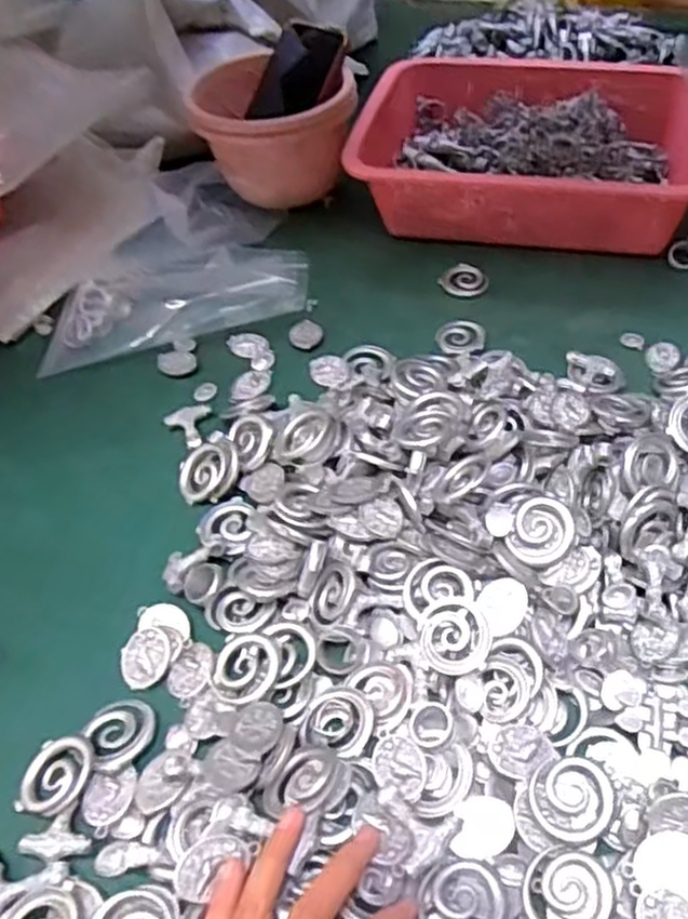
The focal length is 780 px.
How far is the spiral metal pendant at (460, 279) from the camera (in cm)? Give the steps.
Edge pixels: (437, 281), (489, 281)
Physical size ≈ 4.3 cm
Size in the image = 489 - 437 = 52 px
Distance = focal length * physical size / size in the image = 780 * 4.3 / 52 = 64.5 cm
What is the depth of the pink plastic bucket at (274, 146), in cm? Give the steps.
Edge pixels: (185, 105), (358, 105)
Physical size ≈ 15.9 cm
Size in the image = 358 - 185 = 173 px
Distance = focal length * physical size / size in the image = 780 * 15.9 / 173 = 71.7 cm
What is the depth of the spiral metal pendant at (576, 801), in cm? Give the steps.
Edge pixels: (526, 798), (615, 798)
Physical size ≈ 4.1 cm
Size in the image = 615 - 526 = 89 px
Distance = focal length * physical size / size in the image = 780 * 4.1 / 89 = 35.9 cm
